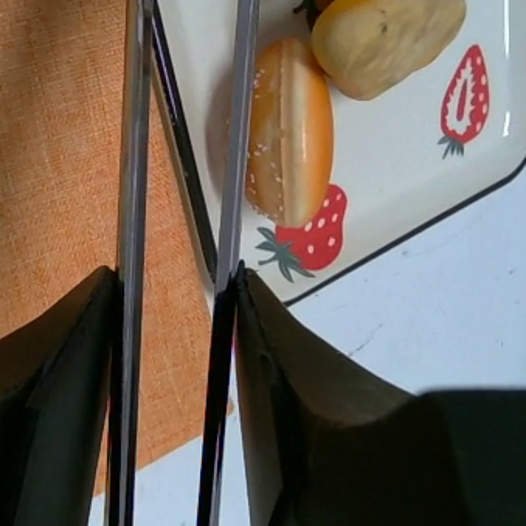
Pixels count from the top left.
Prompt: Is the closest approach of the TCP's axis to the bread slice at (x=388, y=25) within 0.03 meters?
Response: No.

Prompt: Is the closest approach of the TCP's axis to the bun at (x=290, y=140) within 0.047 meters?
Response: No.

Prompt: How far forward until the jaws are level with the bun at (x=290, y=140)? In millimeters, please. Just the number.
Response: 104

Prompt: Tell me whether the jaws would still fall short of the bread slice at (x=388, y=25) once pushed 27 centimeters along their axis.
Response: No.

